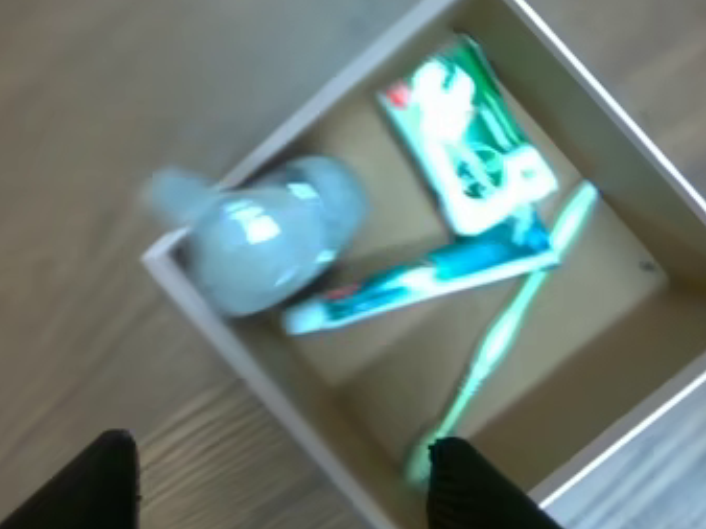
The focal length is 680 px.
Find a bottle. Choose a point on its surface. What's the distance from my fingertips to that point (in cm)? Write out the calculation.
Where the fingertips would meet: at (281, 462), depth ≈ 9.5 cm
Bottle: at (274, 228), depth ≈ 22.4 cm
Forward = object depth − fingertip depth = 22.4 − 9.5 = 12.9 cm
Right of the fingertips ≈ -0.4 cm
Down from the fingertips ≈ -3.1 cm
Distance = √(forward² + right² + down²) = √(12.9² + (-0.4)² + (-3.1)²) = 13.3 cm
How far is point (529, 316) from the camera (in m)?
0.38
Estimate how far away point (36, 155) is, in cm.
40.3
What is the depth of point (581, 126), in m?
0.32
